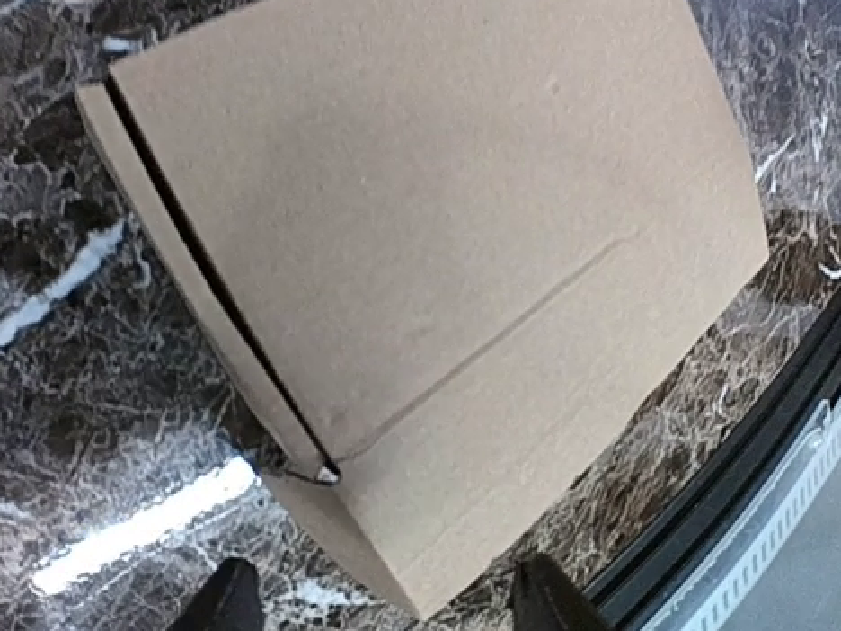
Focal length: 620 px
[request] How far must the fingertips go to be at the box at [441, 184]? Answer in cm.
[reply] 8.1
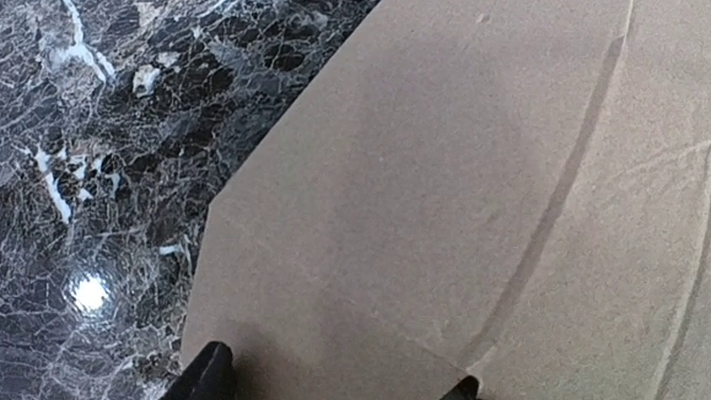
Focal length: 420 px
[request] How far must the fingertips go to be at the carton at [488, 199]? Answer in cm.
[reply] 5.3
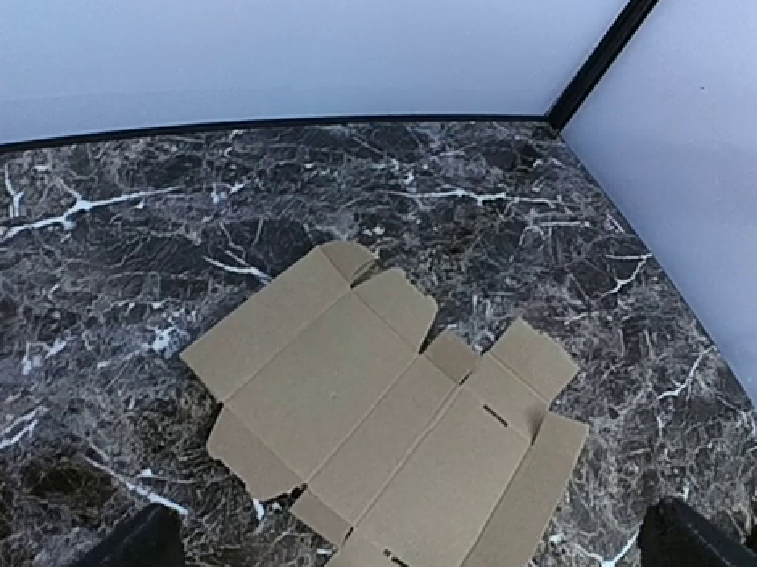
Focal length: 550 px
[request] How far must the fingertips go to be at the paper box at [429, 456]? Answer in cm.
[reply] 38.3
